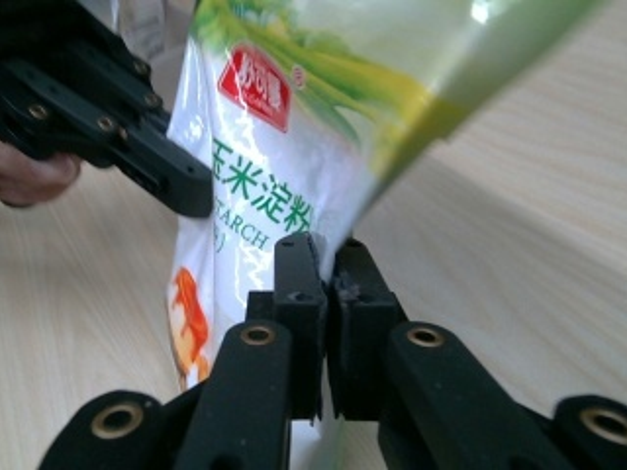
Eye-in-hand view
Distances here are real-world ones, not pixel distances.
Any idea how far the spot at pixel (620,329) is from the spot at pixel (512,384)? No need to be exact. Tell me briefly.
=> Close to 5 cm.
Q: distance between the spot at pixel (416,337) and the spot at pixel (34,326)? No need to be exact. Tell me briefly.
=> Approximately 26 cm.
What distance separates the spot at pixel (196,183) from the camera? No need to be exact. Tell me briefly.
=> Depth: 15 cm.
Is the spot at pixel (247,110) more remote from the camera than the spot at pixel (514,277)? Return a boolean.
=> false
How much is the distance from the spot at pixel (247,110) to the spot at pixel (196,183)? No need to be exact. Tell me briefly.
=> Roughly 4 cm.
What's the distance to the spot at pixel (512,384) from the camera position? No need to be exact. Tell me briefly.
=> That's 19 cm.
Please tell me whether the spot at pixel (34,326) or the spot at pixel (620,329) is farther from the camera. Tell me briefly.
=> The spot at pixel (34,326) is more distant.
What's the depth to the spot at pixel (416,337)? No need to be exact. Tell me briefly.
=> The camera is 7 cm from the spot at pixel (416,337).
